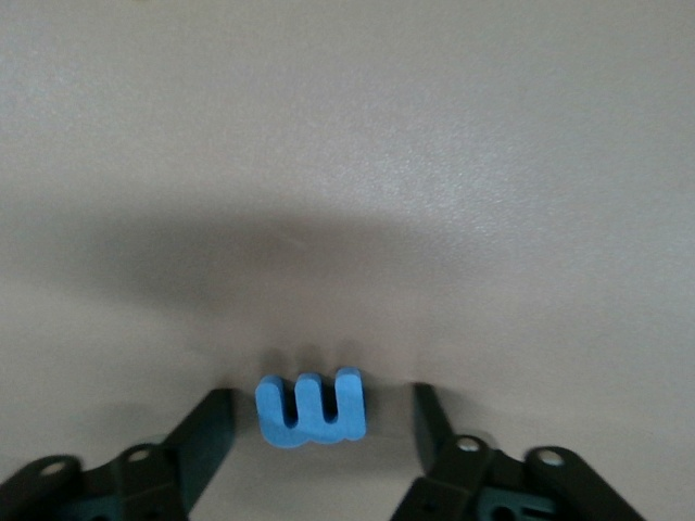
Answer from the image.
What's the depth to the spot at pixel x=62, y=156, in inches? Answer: 5.4 inches
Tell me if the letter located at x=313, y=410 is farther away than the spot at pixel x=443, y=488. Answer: yep
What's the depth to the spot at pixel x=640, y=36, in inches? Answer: 5.4 inches
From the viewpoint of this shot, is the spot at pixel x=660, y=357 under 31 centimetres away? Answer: yep
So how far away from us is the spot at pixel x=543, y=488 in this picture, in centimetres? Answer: 9.8 centimetres
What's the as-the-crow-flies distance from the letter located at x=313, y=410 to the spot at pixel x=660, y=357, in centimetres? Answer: 12.4 centimetres
